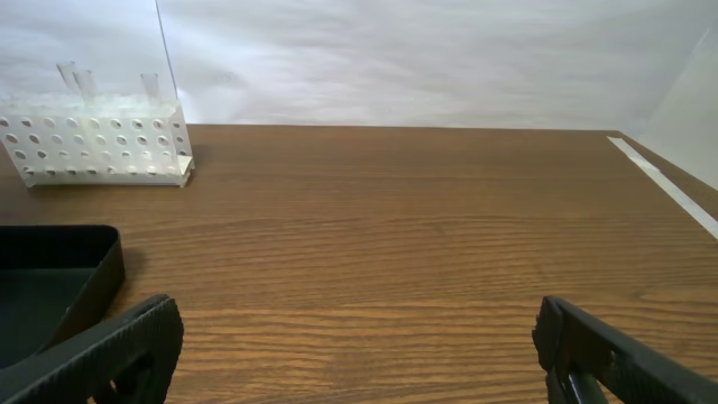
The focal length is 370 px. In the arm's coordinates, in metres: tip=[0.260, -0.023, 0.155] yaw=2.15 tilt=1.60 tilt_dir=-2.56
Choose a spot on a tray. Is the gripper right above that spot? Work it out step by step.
Tray: pixel (67, 253)
Spot straight below the gripper: below the image
Gap right in the image ≈ -0.252 m
Gap up in the image ≈ 0.156 m
Image right, in the arm's axes = (cos(yaw), sin(yaw)) = (cos(2.15), sin(2.15)) = (-0.547, 0.837)
Image up, in the arm's axes = (-sin(yaw), cos(yaw)) = (-0.837, -0.547)
Move = gap right * image right + gap up * image up = -0.252 * (-0.547, 0.837) + 0.156 * (-0.837, -0.547) = (0.007, -0.296) m
New position = tip + move = (0.260, -0.023) + (0.007, -0.296) = (0.267, -0.319) m
Distance to move = sqrt(0.007^2 + (-0.296)^2) = 0.296 m
Lined up (within 0.02 m)? 0.296 >= 0.02, so no
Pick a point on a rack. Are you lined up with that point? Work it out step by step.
Rack: pixel (102, 144)
Spot straight below the gripper: below the image
Gap right in the image ≈ -0.294 m
Gap up in the image ≈ 0.285 m
Image right, in the arm's axes = (cos(yaw), sin(yaw)) = (cos(2.15), sin(2.15)) = (-0.547, 0.837)
Image up, in the arm's axes = (-sin(yaw), cos(yaw)) = (-0.837, -0.547)
Move = gap right * image right + gap up * image up = -0.294 * (-0.547, 0.837) + 0.285 * (-0.837, -0.547) = (-0.078, -0.402) m
New position = tip + move = (0.260, -0.023) + (-0.078, -0.402) = (0.182, -0.425) m
Distance to move = sqrt((-0.078)^2 + (-0.402)^2) = 0.409 m
Lined up (within 0.02 m)? 0.409 >= 0.02, so no
